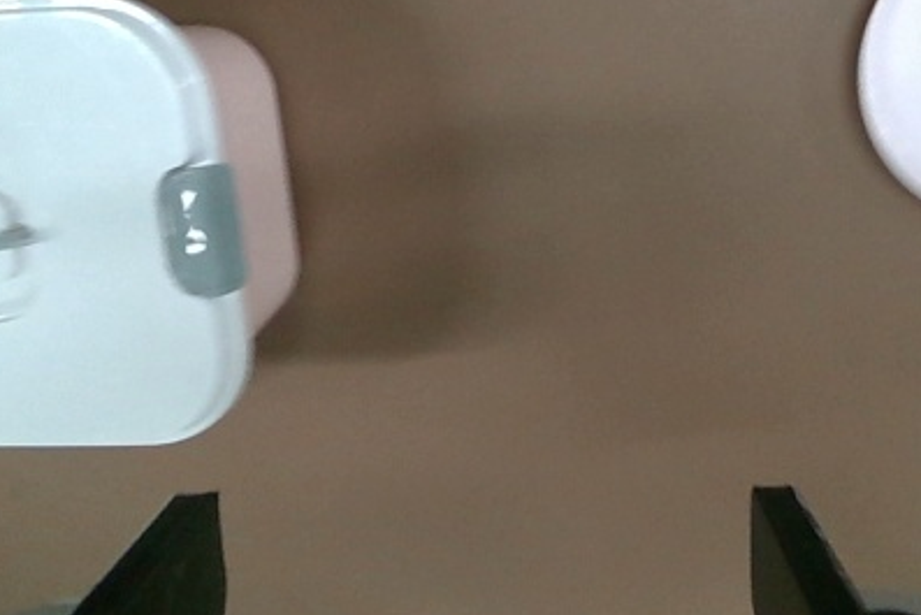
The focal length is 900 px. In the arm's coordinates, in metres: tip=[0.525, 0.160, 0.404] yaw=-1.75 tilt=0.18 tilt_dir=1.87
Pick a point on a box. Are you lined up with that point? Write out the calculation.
Box: at (8, 223)
Spot straight below the gripper: (627, 145)
Error right in the image ≈ -0.308 m
Error up in the image ≈ -0.018 m
Image right, in the arm's axes = (cos(yaw), sin(yaw)) = (cos(-1.75), sin(-1.75)) = (-0.178, -0.984)
Image up, in the arm's axes = (-sin(yaw), cos(yaw)) = (0.984, -0.178)
Move = error right * image right + error up * image up = -0.308 * (-0.178, -0.984) + (-0.018) * (0.984, -0.178) = (0.037, 0.306) m
Target = tip + move = (0.525, 0.160) + (0.037, 0.306) = (0.562, 0.466) m
Distance to move = sqrt(0.037^2 + 0.306^2) = 0.308 m
Lined up (within 0.02 m)? 0.308 >= 0.02, so no
